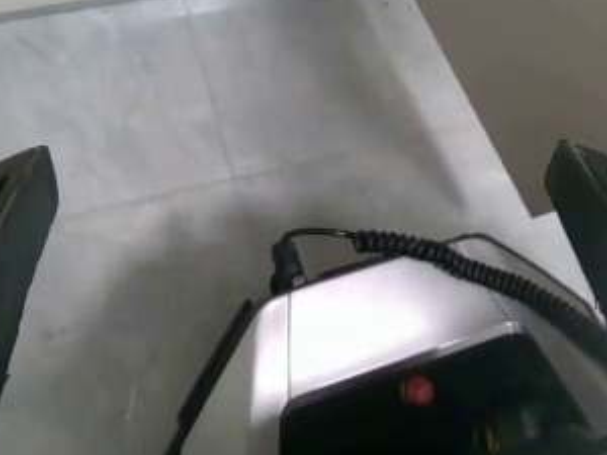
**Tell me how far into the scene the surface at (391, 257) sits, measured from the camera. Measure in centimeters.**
62.1cm.

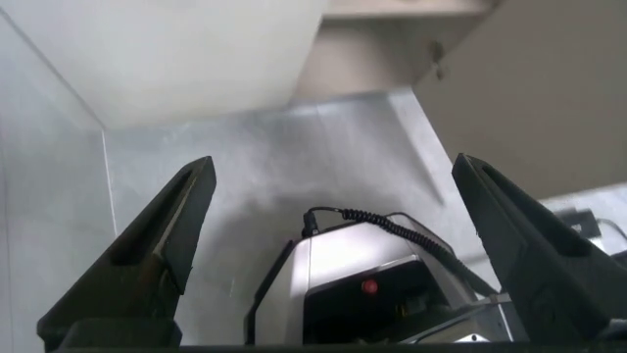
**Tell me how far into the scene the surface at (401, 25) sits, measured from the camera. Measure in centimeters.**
89.3cm.

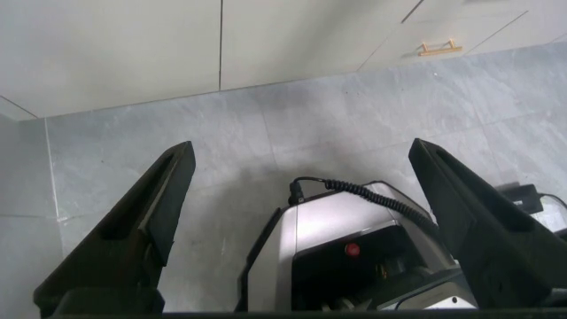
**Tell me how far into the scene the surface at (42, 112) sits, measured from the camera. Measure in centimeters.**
61.2cm.

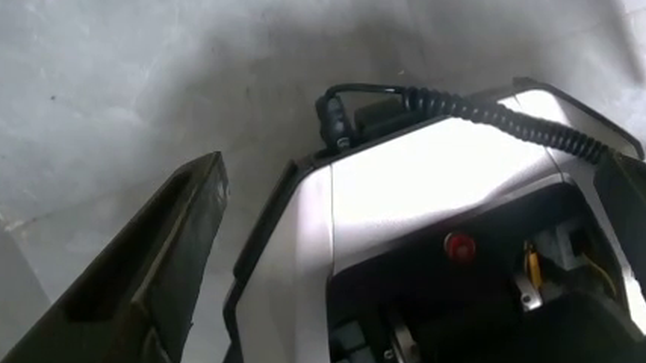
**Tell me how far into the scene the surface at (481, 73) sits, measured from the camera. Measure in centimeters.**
66.2cm.

